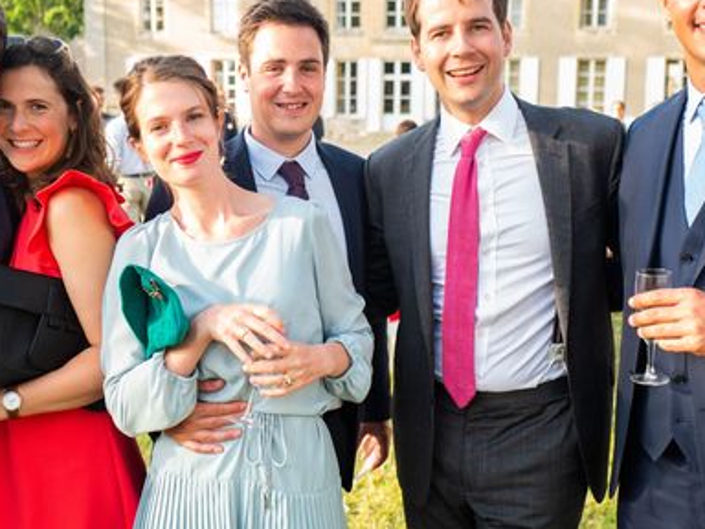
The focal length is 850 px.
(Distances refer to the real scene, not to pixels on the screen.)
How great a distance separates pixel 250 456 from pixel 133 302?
0.54 metres

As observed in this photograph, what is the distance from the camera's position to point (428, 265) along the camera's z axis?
297 cm

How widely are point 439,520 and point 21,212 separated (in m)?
1.82

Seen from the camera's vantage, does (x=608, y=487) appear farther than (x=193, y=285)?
Yes

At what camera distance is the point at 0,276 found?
242 cm

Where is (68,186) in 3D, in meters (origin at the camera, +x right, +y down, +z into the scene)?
(-0.86, -0.24, 2.55)

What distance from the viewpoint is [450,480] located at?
3032 mm

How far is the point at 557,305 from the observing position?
2894 mm

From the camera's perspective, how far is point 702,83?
8.48 ft

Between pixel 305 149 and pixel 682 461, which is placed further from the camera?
pixel 305 149

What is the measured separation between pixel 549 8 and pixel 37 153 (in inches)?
1424

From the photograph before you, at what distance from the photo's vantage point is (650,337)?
2.33 meters

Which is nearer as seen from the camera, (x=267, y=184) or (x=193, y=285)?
(x=193, y=285)

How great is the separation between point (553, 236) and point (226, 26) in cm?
3838

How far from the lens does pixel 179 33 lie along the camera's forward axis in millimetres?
39125

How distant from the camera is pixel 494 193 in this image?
2.95 meters

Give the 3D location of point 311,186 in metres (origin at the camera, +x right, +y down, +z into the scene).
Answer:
(-0.16, -0.30, 3.23)

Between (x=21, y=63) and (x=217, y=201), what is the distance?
0.82 m

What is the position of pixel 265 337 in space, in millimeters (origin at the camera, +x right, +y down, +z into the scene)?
(-230, 190, 2239)

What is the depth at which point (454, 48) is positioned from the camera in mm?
2900

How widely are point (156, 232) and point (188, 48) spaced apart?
3817 cm
